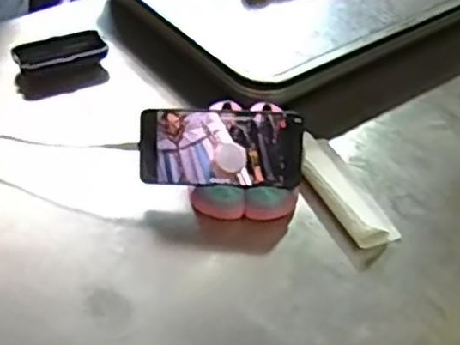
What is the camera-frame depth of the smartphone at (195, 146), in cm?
65.4
